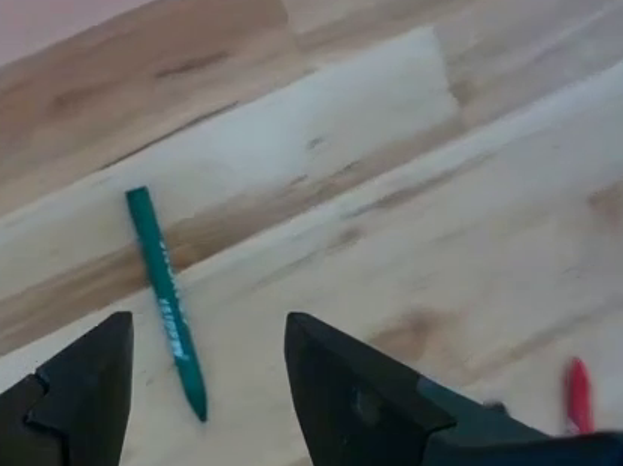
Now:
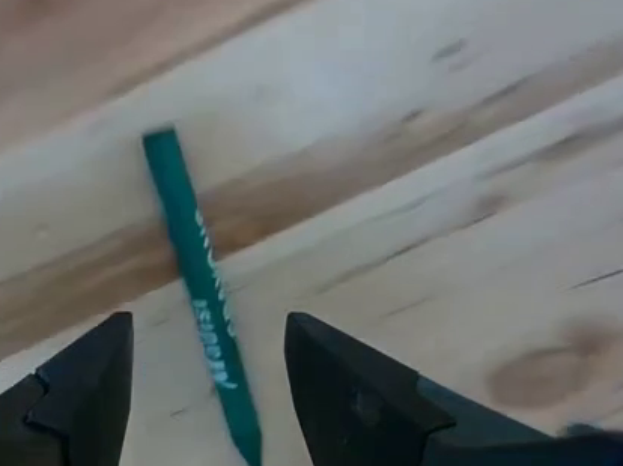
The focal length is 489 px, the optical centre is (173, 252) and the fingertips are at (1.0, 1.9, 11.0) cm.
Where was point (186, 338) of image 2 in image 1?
[154, 327]
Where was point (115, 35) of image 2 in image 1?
[108, 129]
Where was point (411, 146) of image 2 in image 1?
[297, 199]
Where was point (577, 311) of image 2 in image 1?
[412, 304]
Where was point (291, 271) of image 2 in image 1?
[222, 280]
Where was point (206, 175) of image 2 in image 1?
[167, 217]
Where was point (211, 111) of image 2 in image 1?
[169, 177]
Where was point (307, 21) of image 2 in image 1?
[229, 122]
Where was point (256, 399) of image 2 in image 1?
[203, 368]
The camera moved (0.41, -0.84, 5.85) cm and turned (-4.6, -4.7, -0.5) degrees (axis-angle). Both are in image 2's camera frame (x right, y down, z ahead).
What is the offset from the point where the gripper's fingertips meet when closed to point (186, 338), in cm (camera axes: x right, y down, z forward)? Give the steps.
Same point in image 1: (154, 327)
Lens distortion: small
With the camera's turn undone = (154, 327) rotated by (4.6, 4.7, 0.5) degrees = (194, 287)
Disparity in y = 287 − 338 = -51 px
Pixels from centre = 287 − 252 = 35 px
Depth = (focal length × move down − pixels from centre × move ahead) / disparity = (489 × (-0.84) − 35 × 5.85) / (-51) = (-410.76 − 204.75) / (-51) = -615.51 / (-51) = 12.1 cm
Right of the camera = (x − centre x) × depth / focal length = (186 − 173) × 12.1 / 489 = 0.3 cm
Down from the camera = (y − centre y) × depth / focal length = (338 − 252) × 12.1 / 489 = 2.1 cm
Offset = (right, down, depth) − fingertips = (0.3, 2.1, 12.1) − (1.0, 1.9, 11.0) = (-0.7, 0.2, 1.1) cm
If I closed now, would that point be between the fingertips? maybe
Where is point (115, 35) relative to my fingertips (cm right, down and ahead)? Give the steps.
Same point in image 1: (108, 129)
Lens distortion: small
With the camera's turn undone = (108, 129) rotated by (4.6, 4.7, 0.5) degrees = (149, 87)
Disparity in y = 87 − 35 = 52 px
Pixels from centre = 87 − 252 = -165 px
Depth = (focal length × move down − pixels from centre × move ahead) / disparity = (489 × (-0.84) − (-165) × 5.85) / 52 = (-410.76 − (-965.25)) / 52 = 554.49 / 52 = 10.7 cm
Right of the camera = (x − centre x) × depth / focal length = (115 − 173) × 10.7 / 489 = -1.3 cm
Down from the camera = (y − centre y) × depth / focal length = (35 − 252) × 10.7 / 489 = -4.7 cm
Offset = (right, down, depth) − fingertips = (-1.3, -4.7, 10.7) − (1.0, 1.9, 11.0) = (-2.3, -6.6, -0.3) cm
If I closed now, would that point be between the fingertips? no
